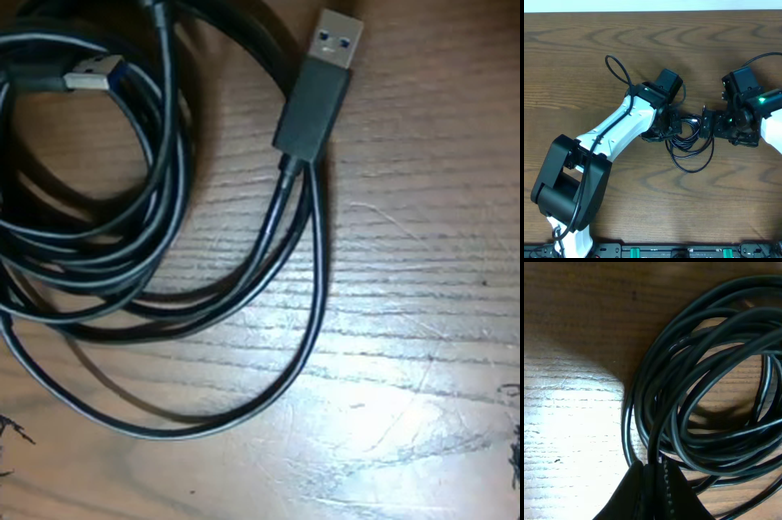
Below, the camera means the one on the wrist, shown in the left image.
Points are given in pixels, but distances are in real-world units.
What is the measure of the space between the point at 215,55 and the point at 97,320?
0.376 ft

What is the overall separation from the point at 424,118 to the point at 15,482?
0.852 feet

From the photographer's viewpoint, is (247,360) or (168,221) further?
(247,360)

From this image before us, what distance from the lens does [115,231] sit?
0.181 m

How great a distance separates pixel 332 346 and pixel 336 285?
2.5cm

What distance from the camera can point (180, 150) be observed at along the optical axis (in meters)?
0.166

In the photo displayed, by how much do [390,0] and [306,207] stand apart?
0.064 metres

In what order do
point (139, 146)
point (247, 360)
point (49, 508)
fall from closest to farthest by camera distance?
point (139, 146)
point (247, 360)
point (49, 508)

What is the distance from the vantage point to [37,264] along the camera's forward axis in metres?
0.188

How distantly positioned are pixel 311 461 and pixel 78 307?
0.375ft

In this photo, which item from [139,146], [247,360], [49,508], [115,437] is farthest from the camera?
[49,508]

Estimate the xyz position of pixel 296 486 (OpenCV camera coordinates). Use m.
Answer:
(0.015, 0.096, 0.221)

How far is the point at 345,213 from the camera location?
174 millimetres

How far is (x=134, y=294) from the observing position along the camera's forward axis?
0.194m

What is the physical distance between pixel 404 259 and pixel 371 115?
4.8 centimetres

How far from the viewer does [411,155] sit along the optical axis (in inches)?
6.40

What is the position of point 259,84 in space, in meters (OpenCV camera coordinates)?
(0.000, -0.055, 0.165)

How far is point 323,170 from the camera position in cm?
17.1

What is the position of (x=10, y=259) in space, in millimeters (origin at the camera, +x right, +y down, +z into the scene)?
(-90, 0, 185)

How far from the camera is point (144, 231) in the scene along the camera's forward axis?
0.173 m

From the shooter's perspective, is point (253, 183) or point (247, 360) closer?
point (253, 183)

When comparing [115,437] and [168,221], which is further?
[115,437]

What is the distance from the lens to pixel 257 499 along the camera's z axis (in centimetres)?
22.9
